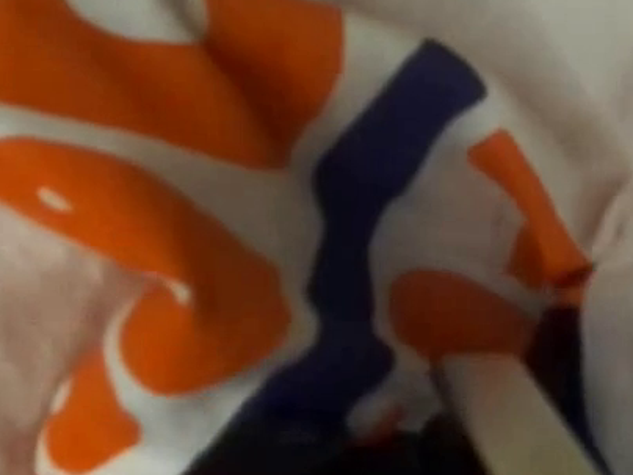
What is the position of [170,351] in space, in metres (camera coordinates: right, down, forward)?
(-0.018, 0.014, 0.146)

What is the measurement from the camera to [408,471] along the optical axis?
12.2 cm

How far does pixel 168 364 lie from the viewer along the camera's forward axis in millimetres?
146

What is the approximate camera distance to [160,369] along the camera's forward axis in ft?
0.481

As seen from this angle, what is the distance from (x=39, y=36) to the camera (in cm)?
14.4

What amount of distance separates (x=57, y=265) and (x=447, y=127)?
5.6 centimetres

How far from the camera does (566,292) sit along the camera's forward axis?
146 millimetres

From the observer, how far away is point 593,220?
145 mm

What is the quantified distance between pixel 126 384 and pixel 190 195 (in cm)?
2.6

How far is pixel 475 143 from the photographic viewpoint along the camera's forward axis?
0.145m

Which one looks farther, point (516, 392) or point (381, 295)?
point (381, 295)

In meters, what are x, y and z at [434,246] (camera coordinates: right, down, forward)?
(0.015, 0.001, 0.148)

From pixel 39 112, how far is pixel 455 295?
57mm

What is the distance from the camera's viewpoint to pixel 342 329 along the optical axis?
0.147 meters

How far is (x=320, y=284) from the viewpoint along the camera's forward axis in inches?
5.83

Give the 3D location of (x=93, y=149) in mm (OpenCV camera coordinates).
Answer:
(-27, -11, 143)

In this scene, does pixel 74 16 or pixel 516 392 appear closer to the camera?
pixel 516 392

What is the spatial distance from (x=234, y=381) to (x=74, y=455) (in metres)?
0.028

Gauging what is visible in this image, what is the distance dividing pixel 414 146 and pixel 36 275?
0.055 m

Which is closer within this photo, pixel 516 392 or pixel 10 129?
pixel 516 392

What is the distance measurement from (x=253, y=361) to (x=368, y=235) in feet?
0.071
